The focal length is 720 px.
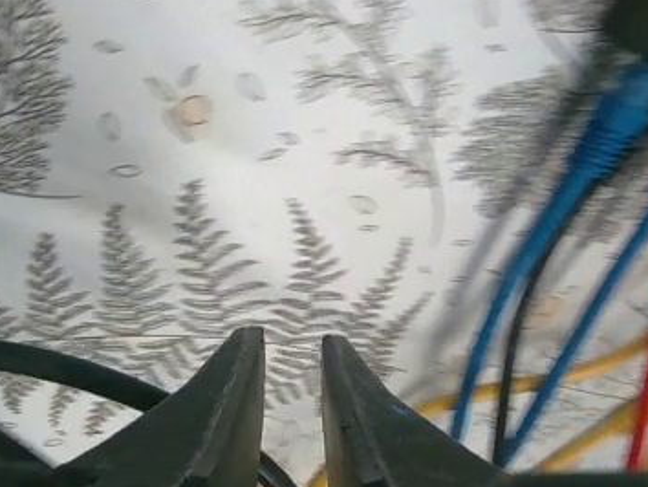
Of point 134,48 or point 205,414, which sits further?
point 134,48

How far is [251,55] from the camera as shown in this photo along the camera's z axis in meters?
0.16

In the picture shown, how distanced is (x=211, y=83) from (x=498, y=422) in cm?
18.1

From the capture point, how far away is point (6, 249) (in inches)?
6.55

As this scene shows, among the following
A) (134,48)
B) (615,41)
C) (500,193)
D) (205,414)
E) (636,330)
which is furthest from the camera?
(636,330)

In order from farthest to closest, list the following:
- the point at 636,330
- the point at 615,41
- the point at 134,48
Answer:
1. the point at 636,330
2. the point at 615,41
3. the point at 134,48

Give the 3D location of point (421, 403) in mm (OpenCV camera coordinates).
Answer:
(37, 61, 274)

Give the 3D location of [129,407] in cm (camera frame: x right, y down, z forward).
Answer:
(-5.8, 4.9, 21.1)

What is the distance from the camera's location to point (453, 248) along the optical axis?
228 millimetres

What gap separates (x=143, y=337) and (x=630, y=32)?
0.505ft

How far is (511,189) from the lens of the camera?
0.730 ft

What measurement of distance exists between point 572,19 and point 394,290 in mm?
93

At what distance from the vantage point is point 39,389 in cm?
19.6

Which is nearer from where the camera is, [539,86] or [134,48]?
[134,48]

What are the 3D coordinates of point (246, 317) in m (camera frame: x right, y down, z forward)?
(-0.023, 0.022, 0.211)

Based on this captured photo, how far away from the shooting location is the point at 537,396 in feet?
0.95

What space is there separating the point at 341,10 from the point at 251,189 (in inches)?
1.94

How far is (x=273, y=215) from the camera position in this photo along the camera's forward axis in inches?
7.54

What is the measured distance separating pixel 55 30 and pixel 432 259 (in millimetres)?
131

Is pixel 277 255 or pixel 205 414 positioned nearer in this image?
pixel 205 414

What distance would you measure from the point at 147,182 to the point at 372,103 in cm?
5.9

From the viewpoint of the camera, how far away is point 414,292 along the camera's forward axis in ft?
0.77

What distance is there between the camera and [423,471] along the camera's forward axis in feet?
0.25
